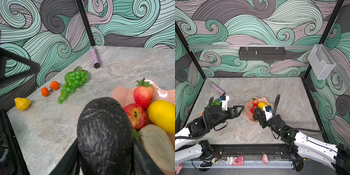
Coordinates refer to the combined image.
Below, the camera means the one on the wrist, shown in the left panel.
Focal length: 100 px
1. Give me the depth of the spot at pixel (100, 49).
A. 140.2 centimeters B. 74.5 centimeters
B
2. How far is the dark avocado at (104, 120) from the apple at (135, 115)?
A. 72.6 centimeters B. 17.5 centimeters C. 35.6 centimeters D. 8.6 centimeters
B
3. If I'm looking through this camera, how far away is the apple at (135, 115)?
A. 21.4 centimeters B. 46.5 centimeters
A
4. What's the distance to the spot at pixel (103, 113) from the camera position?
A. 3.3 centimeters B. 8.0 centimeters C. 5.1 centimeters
B
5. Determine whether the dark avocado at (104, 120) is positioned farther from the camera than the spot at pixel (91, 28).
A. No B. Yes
A
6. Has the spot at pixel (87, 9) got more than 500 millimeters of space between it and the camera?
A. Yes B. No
A
